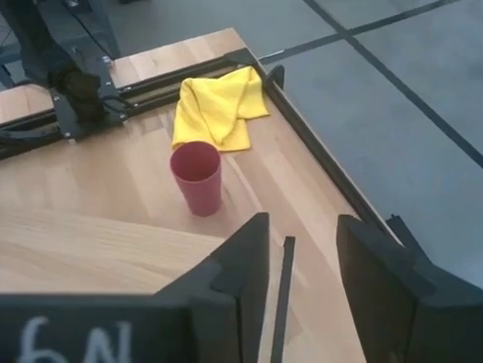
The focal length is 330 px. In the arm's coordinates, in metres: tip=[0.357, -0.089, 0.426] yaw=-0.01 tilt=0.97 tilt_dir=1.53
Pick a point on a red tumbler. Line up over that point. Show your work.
Red tumbler: at (195, 160)
Going straight down, the gripper lands: below the picture
Offset right in the picture ≈ -0.124 m
Offset up in the picture ≈ 0.287 m
Picture right, in the arm's axes = (cos(yaw), sin(yaw)) = (cos(-0.01), sin(-0.01)) = (1.000, -0.010)
Picture up, in the arm's axes = (-sin(yaw), cos(yaw)) = (0.010, 1.000)
Move = offset right · picture right + offset up · picture up = -0.124 · (1.000, -0.010) + 0.287 · (0.010, 1.000) = (-0.121, 0.288) m
Goal = tip + move = (0.357, -0.089) + (-0.121, 0.288) = (0.236, 0.199) m
Length of the move = √((-0.121)² + 0.288²) = 0.312 m
Lined up before the move (within 0.02 m)? 0.312 ≥ 0.02, so no
